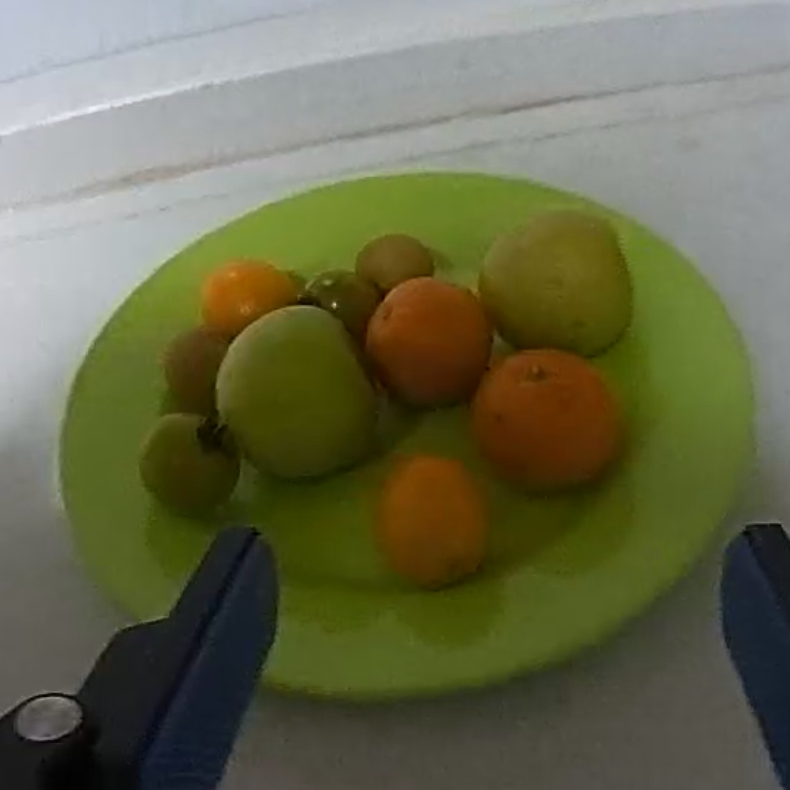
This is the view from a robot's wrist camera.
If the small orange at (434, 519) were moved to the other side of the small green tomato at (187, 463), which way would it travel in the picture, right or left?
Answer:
Left
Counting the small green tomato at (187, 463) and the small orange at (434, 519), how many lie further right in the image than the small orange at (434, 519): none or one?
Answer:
None
